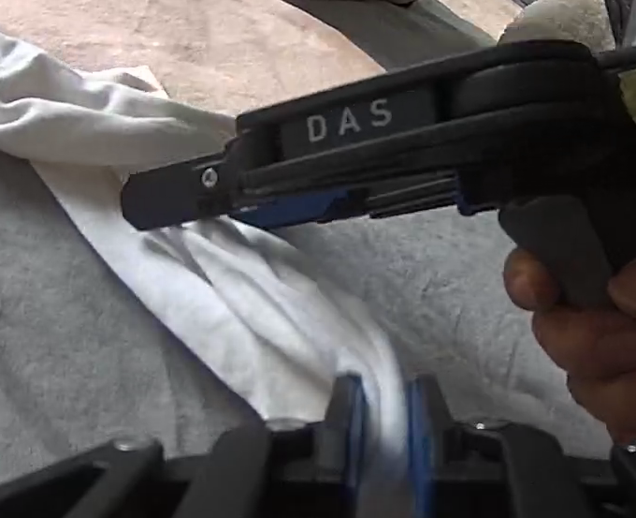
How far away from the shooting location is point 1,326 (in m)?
0.192

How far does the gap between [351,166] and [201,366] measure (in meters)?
0.084

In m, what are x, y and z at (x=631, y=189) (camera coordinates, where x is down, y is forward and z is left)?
(-0.018, 0.169, -0.082)

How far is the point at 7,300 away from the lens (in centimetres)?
19.9

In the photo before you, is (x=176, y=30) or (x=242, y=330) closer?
(x=242, y=330)

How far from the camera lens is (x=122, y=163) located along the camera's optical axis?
0.244 meters

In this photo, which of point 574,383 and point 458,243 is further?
point 458,243

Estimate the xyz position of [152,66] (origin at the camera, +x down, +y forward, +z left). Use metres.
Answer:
(-0.095, 0.335, 0.084)

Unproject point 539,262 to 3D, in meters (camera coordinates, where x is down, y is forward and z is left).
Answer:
(0.001, 0.193, -0.063)

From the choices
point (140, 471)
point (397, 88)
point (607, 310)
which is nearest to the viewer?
point (140, 471)

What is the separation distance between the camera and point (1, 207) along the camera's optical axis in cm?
22.2

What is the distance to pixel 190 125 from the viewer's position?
0.829 feet

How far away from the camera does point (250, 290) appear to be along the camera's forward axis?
0.214m

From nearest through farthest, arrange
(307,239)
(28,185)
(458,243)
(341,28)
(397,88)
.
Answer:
1. (397,88)
2. (28,185)
3. (307,239)
4. (458,243)
5. (341,28)

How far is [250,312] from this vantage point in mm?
207

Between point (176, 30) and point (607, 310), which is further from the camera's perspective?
point (176, 30)

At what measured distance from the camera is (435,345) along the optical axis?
26.6 centimetres

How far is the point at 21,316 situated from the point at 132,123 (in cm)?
8.3

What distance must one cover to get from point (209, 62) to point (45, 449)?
0.828 ft

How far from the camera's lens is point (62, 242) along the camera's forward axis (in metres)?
0.226

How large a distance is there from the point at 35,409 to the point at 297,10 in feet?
1.222

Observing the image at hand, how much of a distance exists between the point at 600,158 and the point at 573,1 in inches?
20.59

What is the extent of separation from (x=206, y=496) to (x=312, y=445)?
2.8 centimetres
